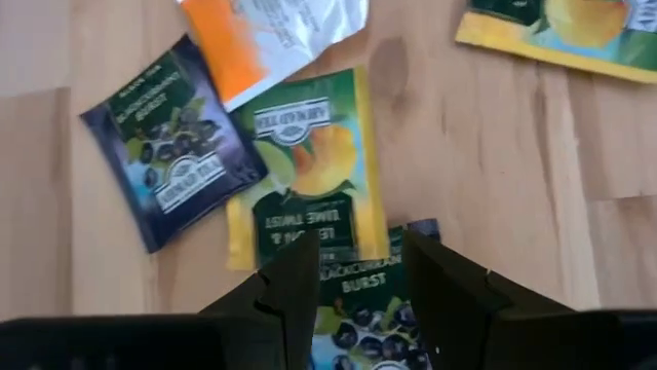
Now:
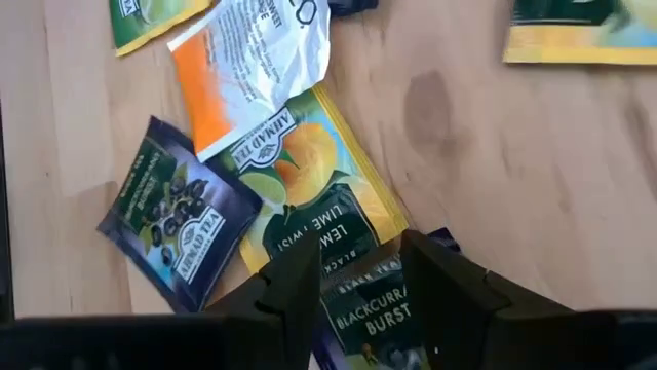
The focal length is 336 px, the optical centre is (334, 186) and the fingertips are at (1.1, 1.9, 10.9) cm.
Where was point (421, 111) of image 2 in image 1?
[381, 69]
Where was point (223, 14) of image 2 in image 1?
out of view
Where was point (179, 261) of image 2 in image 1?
[162, 188]
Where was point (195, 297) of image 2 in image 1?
[166, 228]
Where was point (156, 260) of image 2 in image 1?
[136, 176]
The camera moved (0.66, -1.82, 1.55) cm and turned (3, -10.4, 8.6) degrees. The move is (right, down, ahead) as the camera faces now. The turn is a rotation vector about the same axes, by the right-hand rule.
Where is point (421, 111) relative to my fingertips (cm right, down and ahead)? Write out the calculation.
In image 1: (381, 69)
Lens distortion: small
With the camera's turn undone = (381, 69) rotated by (-3, 10.4, -8.6) degrees = (426, 74)
Shift in y = 74 - 111 = -37 px
Pixels from centre = 74 - 186 = -112 px
Depth = (focal length * move down - pixels from centre * move ahead) / shift = (336 * (-1.82) - (-112) * 1.55) / (-37) = (-611.52 - (-173.6)) / (-37) = -437.92 / (-37) = 11.8 cm
Right of the camera = (x - centre x) * depth / focal length = (421 - 334) * 11.8 / 336 = 3.1 cm
Down from the camera = (y - centre y) * depth / focal length = (111 - 186) * 11.8 / 336 = -2.6 cm
Offset = (right, down, depth) - fingertips = (3.1, -2.6, 11.8) - (1.1, 1.9, 10.9) = (2.0, -4.5, 0.9) cm
Would closing now pinch that exact spot? no
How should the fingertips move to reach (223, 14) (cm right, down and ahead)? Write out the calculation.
In image 1: out of view, so can't triangulate
Depth by eye: about 14.3 cm
Right of the camera = (x - centre x) * depth / focal length = (223 - 334) * 14.3 / 336 = -4.7 cm
Down from the camera = (y - centre y) * depth / focal length = (14 - 186) * 14.3 / 336 = -7.3 cm
Offset = (right, down, depth) - fingertips = (-4.7, -7.3, 14.3) - (1.1, 1.9, 10.9) = (-5.8, -9.2, 3.4) cm
Would closing now pinch that exact spot? no
